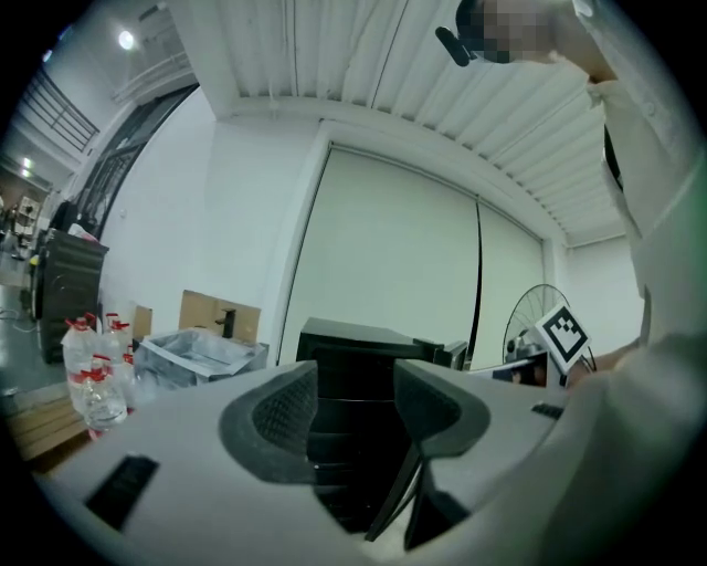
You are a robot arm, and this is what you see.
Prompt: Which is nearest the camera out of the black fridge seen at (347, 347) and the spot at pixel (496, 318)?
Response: the black fridge seen at (347, 347)

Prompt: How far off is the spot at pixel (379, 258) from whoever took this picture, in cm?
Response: about 131.4 centimeters

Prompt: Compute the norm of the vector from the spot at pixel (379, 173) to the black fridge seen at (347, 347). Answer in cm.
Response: about 160.0 centimeters

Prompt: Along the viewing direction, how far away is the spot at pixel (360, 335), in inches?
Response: about 18.4 inches

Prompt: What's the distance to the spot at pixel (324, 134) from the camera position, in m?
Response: about 1.162 meters

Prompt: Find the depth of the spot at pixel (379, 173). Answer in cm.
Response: about 142.7 centimeters

